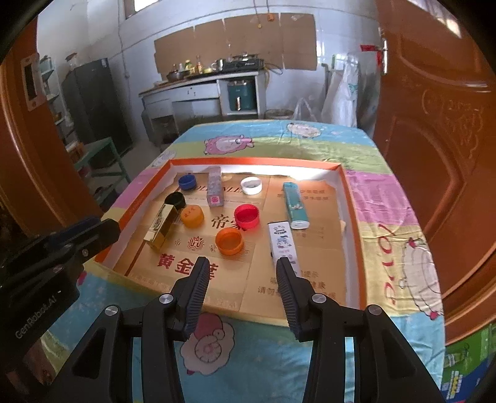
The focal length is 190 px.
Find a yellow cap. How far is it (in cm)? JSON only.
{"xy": [192, 214], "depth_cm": 23.8}
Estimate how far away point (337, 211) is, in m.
0.232
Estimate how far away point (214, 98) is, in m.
1.621
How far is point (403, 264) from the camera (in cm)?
16.7
